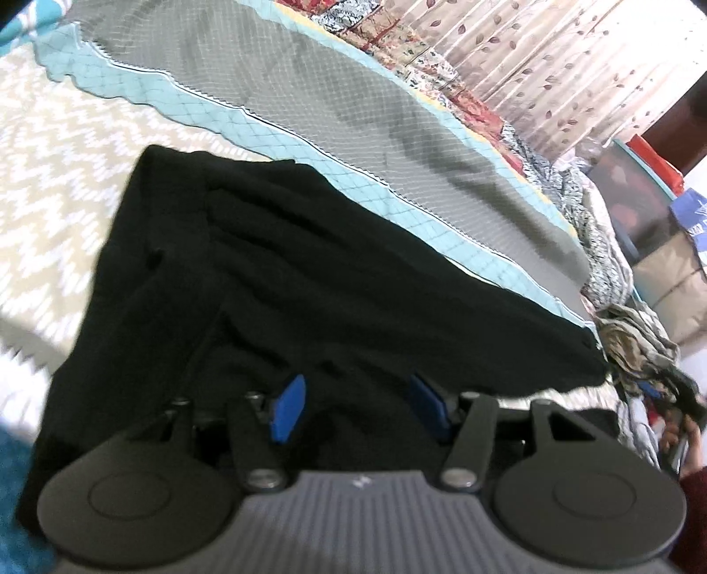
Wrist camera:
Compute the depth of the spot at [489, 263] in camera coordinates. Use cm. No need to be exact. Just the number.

51

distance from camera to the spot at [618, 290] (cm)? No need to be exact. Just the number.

82

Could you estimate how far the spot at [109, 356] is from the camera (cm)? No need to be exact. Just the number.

13

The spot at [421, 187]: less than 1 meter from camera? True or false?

True

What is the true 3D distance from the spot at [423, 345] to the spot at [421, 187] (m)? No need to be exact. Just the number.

0.32

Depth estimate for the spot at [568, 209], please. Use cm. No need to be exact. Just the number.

100

